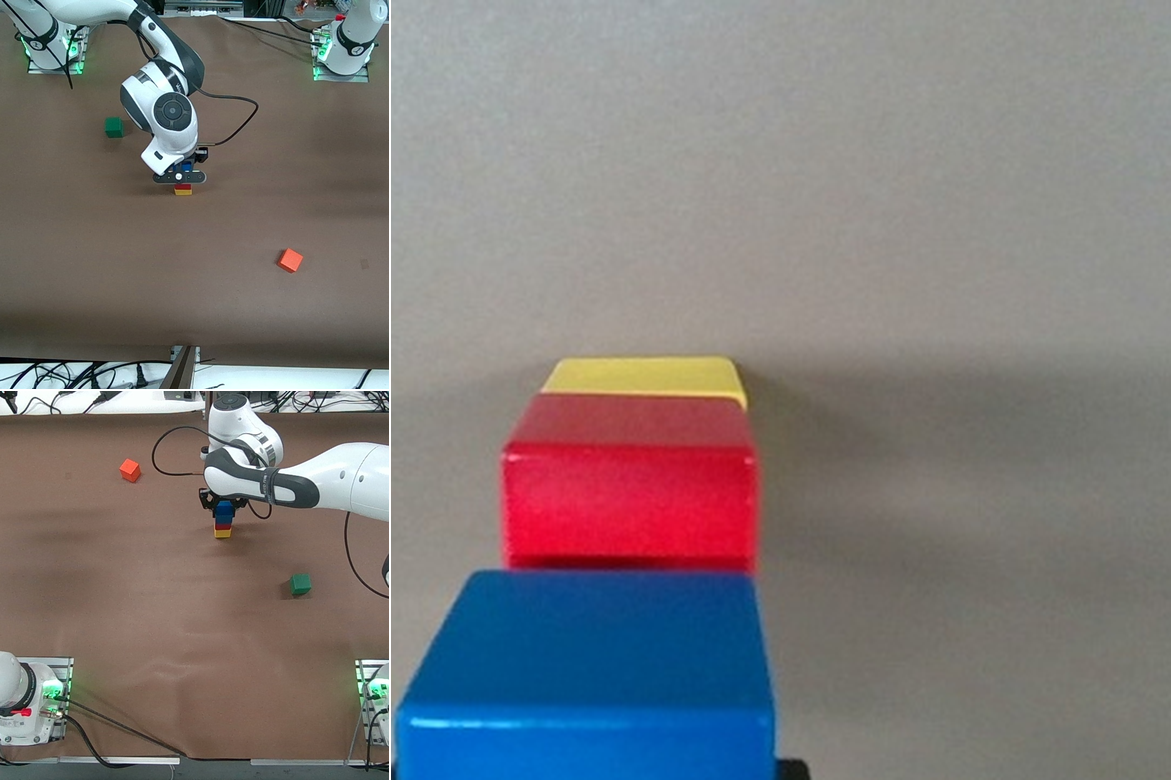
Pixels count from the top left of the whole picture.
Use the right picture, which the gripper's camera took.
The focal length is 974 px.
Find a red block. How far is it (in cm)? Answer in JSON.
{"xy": [630, 480], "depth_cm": 18.1}
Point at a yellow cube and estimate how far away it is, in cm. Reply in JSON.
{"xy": [645, 377], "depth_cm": 24.9}
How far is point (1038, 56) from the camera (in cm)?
25.3
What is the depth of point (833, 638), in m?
0.300
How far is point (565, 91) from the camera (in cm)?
25.6
